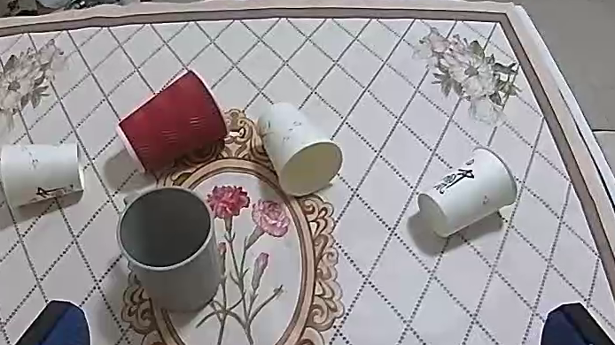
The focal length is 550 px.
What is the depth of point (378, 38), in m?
0.779
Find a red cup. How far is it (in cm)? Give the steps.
Position in the image: (182, 118)
Endpoints: (130, 154), (214, 99)
Size in pixels = √((214 - 130)² + (154 - 99)²) = 100 px
Actual size ≈ 10.8 cm
Distance = focal length × actual size / size in pixels = 550 × 10.8 / 100 = 59.4 cm
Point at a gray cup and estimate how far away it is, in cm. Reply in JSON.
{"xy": [167, 230], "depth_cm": 48.6}
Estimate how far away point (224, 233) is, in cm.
56.1
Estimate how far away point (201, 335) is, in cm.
48.7
